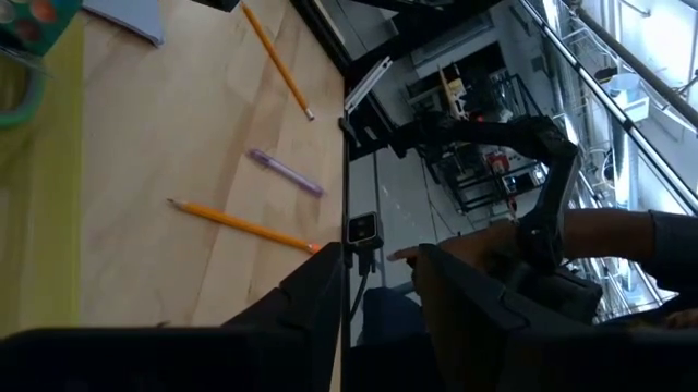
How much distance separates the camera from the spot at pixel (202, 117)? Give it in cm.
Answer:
Maybe 35 centimeters.
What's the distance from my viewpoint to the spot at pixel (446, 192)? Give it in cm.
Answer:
528 centimeters, roughly.
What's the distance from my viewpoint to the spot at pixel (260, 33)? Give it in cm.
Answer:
The depth is 52 centimeters.
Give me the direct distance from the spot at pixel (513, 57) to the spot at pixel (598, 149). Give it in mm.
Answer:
My estimate is 1713 millimeters.
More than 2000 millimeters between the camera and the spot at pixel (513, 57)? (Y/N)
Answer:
Y.
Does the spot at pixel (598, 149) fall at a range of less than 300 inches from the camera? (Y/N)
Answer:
Y.
